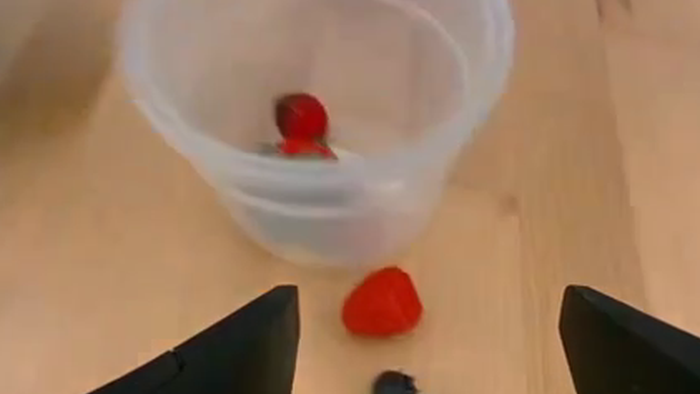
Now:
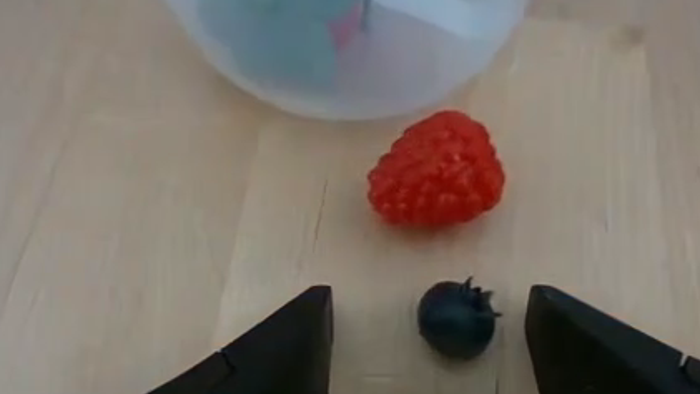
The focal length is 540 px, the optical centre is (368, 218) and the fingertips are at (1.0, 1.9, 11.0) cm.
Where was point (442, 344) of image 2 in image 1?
out of view
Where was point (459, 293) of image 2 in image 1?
[395, 378]
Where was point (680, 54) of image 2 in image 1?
[540, 217]
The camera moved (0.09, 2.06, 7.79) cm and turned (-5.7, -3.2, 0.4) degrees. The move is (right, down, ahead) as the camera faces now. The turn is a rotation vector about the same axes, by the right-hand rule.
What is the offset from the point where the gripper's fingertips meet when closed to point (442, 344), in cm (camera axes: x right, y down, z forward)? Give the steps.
Same point in image 1: out of view, so can't triangulate
Estimated depth ≈ 10.9 cm
Right of the camera = (x - centre x) × depth / focal length = (442 - 368) × 10.9 / 540 = 1.5 cm
Down from the camera = (y - centre y) × depth / focal length = (344 - 218) × 10.9 / 540 = 2.5 cm
From the fingertips = (right, down, depth) - fingertips = (1.5, 2.5, 10.9) - (1.0, 1.9, 11.0) = (0.5, 0.6, -0.1) cm
Between the fingers? yes
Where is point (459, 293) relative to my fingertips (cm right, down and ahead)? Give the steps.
Same point in image 1: (395, 378)
Lens distortion: small
With the camera's turn undone = (395, 378) rotated by (5.7, 3.2, -0.4) degrees = (425, 321)
Disparity in x = 425 - 459 = -34 px
Pixels from centre = 425 - 368 = 57 px
Depth = (focal length × move right - pixels from centre × move ahead) / disparity = (540 × 0.09 - 57 × 7.79) / (-34) = (48.6 - 444.03) / (-34) = -395.43 / (-34) = 11.6 cm
Right of the camera = (x - centre x) × depth / focal length = (459 - 368) × 11.6 / 540 = 2.0 cm
Down from the camera = (y - centre y) × depth / focal length = (293 - 218) × 11.6 / 540 = 1.6 cm
From the fingertips = (right, down, depth) - fingertips = (2.0, 1.6, 11.6) - (1.0, 1.9, 11.0) = (1.0, -0.3, 0.6) cm
Between the fingers? maybe
